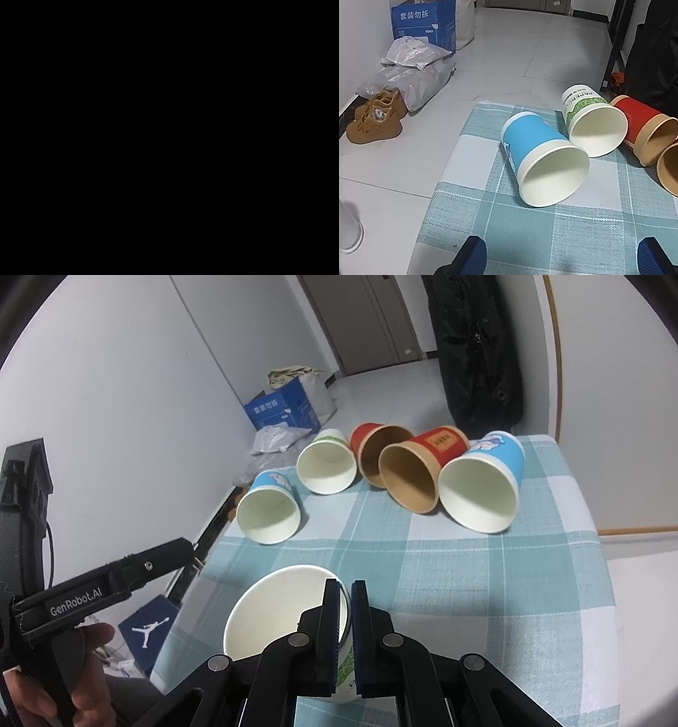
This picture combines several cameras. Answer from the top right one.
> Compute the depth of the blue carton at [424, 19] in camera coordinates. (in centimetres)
118.2 centimetres
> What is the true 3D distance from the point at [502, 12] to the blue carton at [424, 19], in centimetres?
131.1 centimetres
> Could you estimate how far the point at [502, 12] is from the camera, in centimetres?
229.5 centimetres
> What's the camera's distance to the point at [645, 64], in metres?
0.555 metres
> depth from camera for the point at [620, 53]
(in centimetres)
141.3 centimetres
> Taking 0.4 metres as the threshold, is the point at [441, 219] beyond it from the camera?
no
